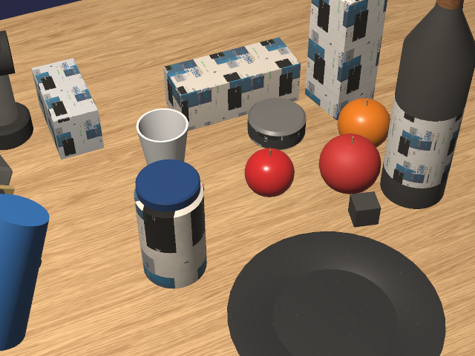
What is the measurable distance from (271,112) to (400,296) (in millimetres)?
347

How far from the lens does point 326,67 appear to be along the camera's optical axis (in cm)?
120.6

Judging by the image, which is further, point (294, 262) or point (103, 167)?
point (103, 167)

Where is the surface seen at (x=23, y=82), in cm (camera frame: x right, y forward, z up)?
(-34.0, 131.1, 15.1)

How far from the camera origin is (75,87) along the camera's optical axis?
1.184 m

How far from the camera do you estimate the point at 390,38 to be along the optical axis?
1393 mm

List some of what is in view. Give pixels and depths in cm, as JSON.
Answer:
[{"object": "can", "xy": [276, 123], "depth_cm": 118.5}, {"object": "cup", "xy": [162, 130], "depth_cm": 115.8}]

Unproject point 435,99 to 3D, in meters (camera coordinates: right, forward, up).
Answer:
(0.235, 0.980, 0.093)

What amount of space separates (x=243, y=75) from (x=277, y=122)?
8.7cm

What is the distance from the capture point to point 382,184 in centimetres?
112.9

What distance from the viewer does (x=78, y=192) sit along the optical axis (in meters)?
1.136

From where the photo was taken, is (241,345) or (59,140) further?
(59,140)

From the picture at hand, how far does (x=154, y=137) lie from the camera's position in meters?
1.158

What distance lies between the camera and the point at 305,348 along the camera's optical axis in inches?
37.39

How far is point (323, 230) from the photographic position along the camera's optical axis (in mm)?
1085

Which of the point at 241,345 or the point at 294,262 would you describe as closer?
the point at 241,345

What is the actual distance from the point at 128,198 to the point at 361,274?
0.333 meters

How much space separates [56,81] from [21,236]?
629 millimetres
